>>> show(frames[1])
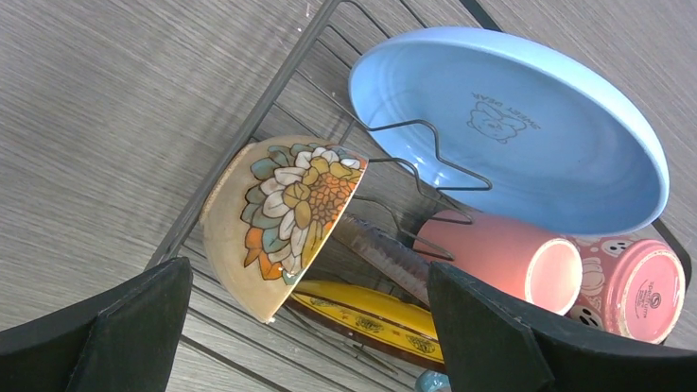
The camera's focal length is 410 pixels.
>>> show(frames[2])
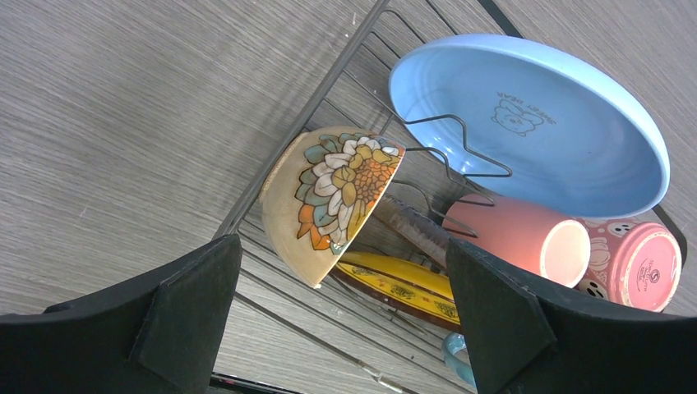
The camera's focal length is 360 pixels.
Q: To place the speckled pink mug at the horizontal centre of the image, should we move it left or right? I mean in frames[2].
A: left
